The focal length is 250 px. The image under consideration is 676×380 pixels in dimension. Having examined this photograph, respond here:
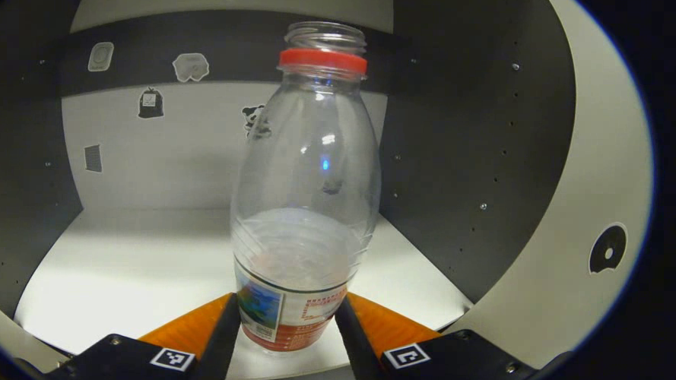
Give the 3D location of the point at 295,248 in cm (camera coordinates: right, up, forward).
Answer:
(-1.4, -2.2, 7.9)

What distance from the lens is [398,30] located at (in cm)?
29.6

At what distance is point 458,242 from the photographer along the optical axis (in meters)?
0.255

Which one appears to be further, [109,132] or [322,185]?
[109,132]

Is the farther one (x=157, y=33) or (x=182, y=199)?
(x=182, y=199)

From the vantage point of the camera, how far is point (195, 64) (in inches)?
8.79

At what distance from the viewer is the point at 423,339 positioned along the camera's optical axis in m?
0.085

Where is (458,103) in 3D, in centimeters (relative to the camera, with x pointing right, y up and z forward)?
(14.4, 10.6, 23.8)

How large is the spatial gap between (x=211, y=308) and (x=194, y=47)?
314 millimetres

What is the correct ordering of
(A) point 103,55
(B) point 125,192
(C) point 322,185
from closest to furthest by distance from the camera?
(C) point 322,185
(A) point 103,55
(B) point 125,192

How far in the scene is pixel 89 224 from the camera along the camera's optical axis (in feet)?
0.678

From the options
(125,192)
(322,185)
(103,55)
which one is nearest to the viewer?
(322,185)

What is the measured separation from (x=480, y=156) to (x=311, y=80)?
0.220 metres

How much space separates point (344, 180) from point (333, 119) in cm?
2.2

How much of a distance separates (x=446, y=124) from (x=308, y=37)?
0.241 m

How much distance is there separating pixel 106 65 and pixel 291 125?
0.328 meters

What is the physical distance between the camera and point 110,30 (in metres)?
0.137

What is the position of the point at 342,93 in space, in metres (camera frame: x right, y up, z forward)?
(0.003, 0.036, 0.075)

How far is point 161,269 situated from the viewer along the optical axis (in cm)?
19.5

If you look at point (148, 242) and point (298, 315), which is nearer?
point (298, 315)

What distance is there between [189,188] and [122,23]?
0.300 m

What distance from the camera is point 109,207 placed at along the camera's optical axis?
24.9 centimetres

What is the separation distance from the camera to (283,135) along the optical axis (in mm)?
73
